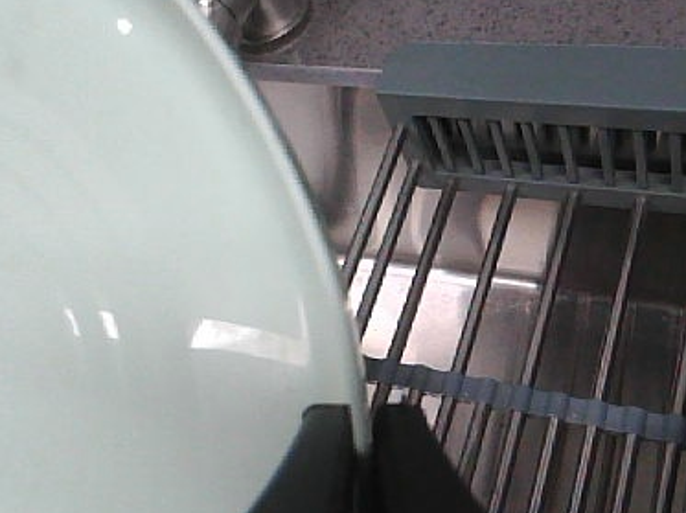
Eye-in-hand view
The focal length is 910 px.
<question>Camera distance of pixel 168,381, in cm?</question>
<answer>About 15.1 centimetres from the camera.</answer>
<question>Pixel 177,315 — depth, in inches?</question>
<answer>I'd say 5.9 inches.</answer>
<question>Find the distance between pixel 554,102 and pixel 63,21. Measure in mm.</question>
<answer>Best guess: 324 millimetres.</answer>
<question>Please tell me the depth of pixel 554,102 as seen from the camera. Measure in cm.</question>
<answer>43.4 centimetres, roughly.</answer>
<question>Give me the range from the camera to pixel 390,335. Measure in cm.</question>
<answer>I'd estimate 46.6 centimetres.</answer>
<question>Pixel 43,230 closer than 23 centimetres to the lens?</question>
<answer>yes</answer>
